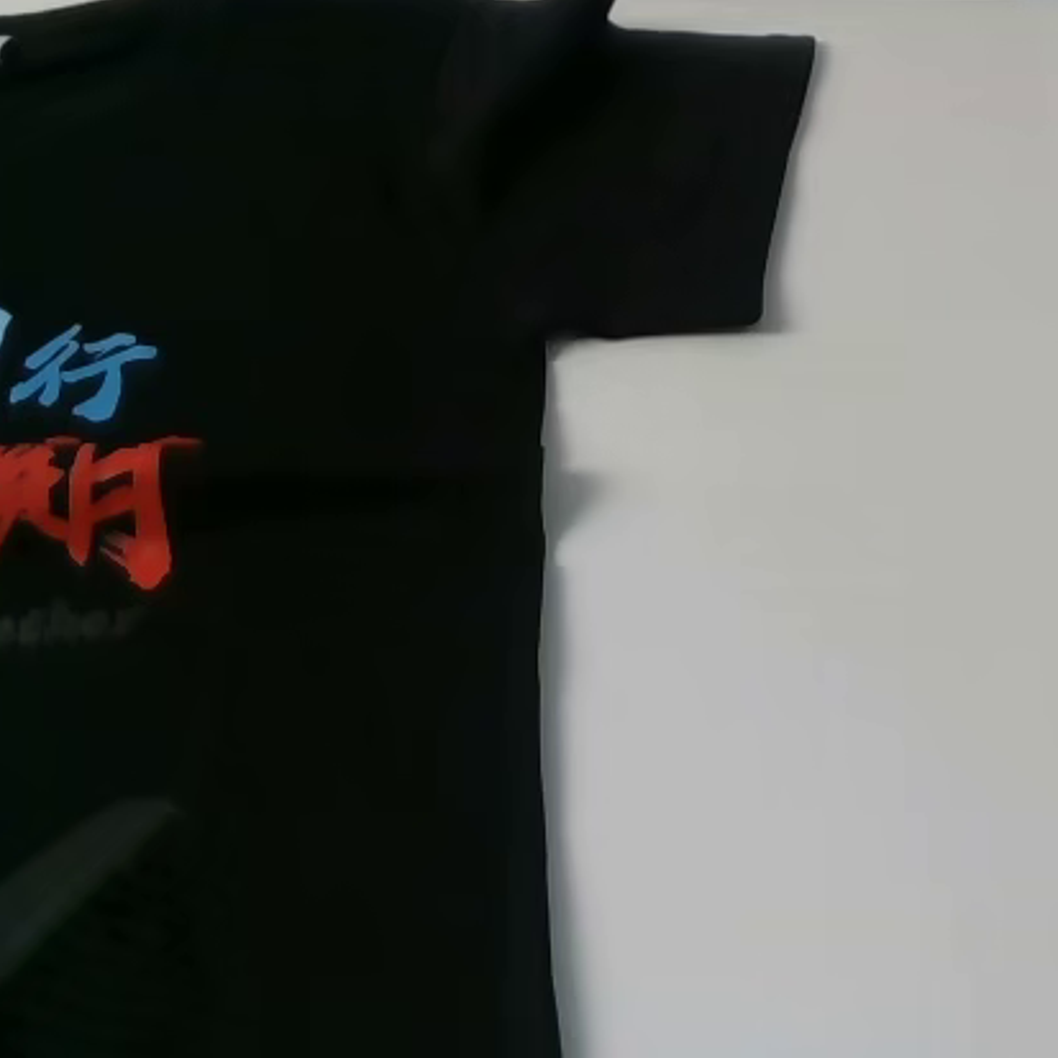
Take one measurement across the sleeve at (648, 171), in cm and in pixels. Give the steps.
Real span ~ 13.0 cm
Edges: (442, 129), (780, 199)
Span in pixels = sqrt((780 - 442)**2 + (199 - 129)**2) = 345 px
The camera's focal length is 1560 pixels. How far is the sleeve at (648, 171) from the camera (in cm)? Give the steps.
Distance = focal length * real span / span in pixels = 1560 * 13.0 / 345 = 58.8 cm
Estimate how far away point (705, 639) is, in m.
0.446
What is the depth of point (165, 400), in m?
0.501
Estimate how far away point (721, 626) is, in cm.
44.9
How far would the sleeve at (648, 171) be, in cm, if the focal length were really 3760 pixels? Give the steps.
Distance = focal length * real span / span in pixels = 3760 * 13.0 / 345 = 141.7 cm
